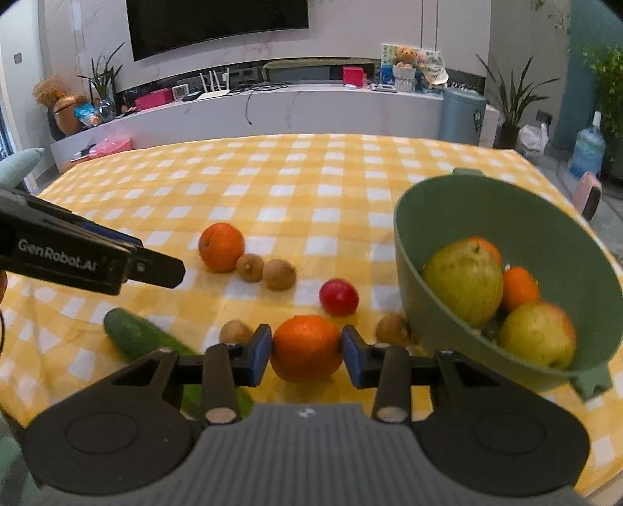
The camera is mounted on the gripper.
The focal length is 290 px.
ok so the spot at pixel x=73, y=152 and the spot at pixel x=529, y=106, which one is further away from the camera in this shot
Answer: The spot at pixel x=73, y=152
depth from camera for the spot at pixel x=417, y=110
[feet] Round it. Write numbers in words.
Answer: Five feet
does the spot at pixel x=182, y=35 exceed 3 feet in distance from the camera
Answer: Yep
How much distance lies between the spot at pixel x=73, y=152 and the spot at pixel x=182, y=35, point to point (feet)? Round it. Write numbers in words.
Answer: Four feet
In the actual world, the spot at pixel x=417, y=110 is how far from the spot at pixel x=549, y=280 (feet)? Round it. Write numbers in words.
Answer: Five feet
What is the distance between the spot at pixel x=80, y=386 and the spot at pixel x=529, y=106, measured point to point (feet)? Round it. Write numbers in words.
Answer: Nine feet
